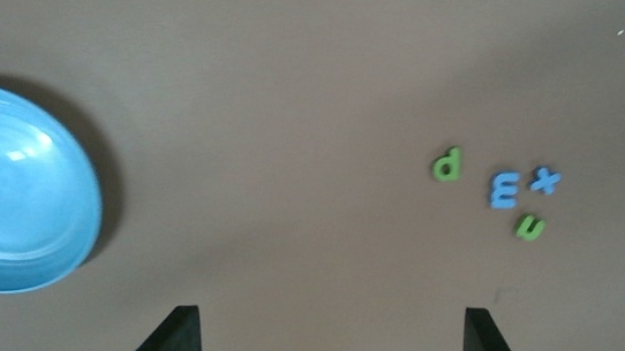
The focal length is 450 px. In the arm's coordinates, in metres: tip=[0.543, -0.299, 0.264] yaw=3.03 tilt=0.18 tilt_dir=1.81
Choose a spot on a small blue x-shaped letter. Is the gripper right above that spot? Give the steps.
Small blue x-shaped letter: pixel (547, 178)
Going straight down, the gripper lands at: (330, 155)
Gap right in the image ~ 0.215 m
Gap up in the image ~ -0.029 m
Image right, in the arm's axes = (cos(yaw), sin(yaw)) = (cos(3.03), sin(3.03)) = (-0.994, 0.111)
Image up, in the arm's axes = (-sin(yaw), cos(yaw)) = (-0.111, -0.994)
Move = gap right * image right + gap up * image up = 0.215 * (-0.994, 0.111) + (-0.029) * (-0.111, -0.994) = (-0.210, 0.053) m
Goal = tip + move = (0.543, -0.299) + (-0.210, 0.053) = (0.333, -0.246) m
Distance to move = sqrt((-0.210)**2 + 0.053**2) = 0.217 m
Lined up (within 0.02 m)? 0.217 >= 0.02, so no
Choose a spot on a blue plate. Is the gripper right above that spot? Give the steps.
Blue plate: pixel (45, 204)
Going straight down, the gripper lands at: (330, 155)
Gap right in the image ~ -0.268 m
Gap up in the image ~ -0.037 m
Image right, in the arm's axes = (cos(yaw), sin(yaw)) = (cos(3.03), sin(3.03)) = (-0.994, 0.111)
Image up, in the arm's axes = (-sin(yaw), cos(yaw)) = (-0.111, -0.994)
Move = gap right * image right + gap up * image up = -0.268 * (-0.994, 0.111) + (-0.037) * (-0.111, -0.994) = (0.270, 0.007) m
Goal = tip + move = (0.543, -0.299) + (0.270, 0.007) = (0.813, -0.292) m
Distance to move = sqrt(0.270**2 + 0.007**2) = 0.270 m
Lined up (within 0.02 m)? 0.270 >= 0.02, so no
